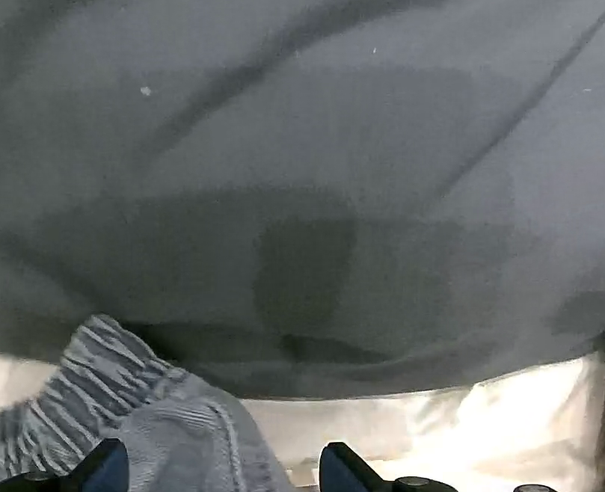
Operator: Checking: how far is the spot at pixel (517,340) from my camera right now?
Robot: 6 inches
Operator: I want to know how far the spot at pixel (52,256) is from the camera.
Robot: 7 inches
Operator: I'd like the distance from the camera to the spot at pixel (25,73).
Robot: 5 inches
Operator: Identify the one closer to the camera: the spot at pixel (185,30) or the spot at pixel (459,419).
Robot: The spot at pixel (185,30)
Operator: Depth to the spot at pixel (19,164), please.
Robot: 6 inches
